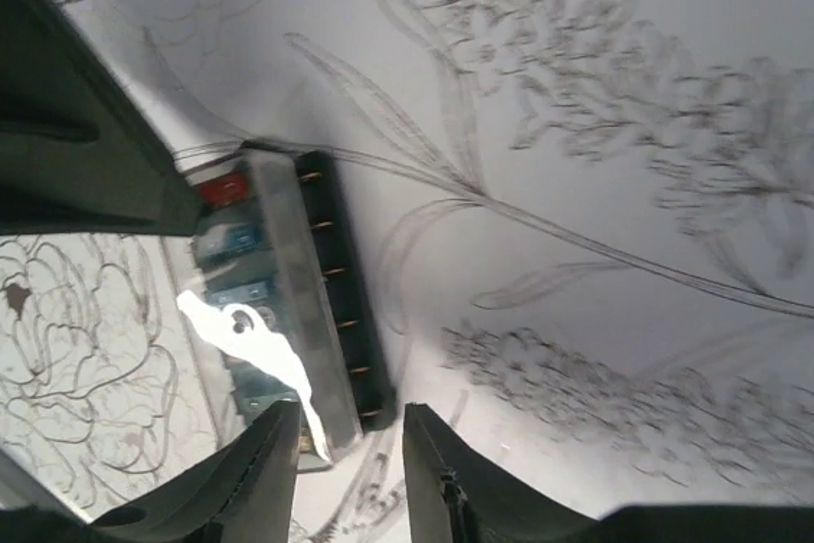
Straight-line range from the fingertips to the red fuse @ (228, 189): 7.2 centimetres.
